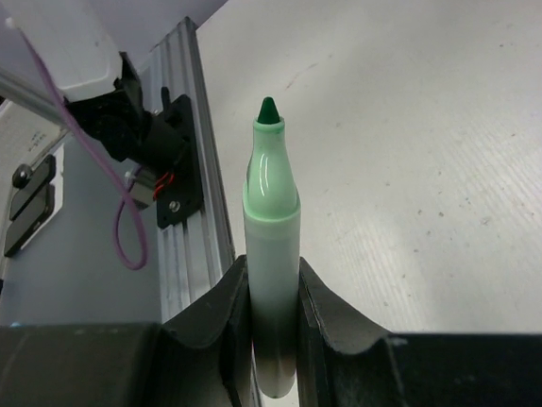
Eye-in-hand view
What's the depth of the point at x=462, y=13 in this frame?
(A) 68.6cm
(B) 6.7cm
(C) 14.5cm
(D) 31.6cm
D

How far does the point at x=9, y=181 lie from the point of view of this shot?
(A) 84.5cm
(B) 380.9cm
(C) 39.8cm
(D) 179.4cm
A

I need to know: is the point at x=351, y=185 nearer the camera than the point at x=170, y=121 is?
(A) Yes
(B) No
A

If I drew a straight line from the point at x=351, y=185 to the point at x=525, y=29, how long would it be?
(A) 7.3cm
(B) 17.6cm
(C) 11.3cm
B

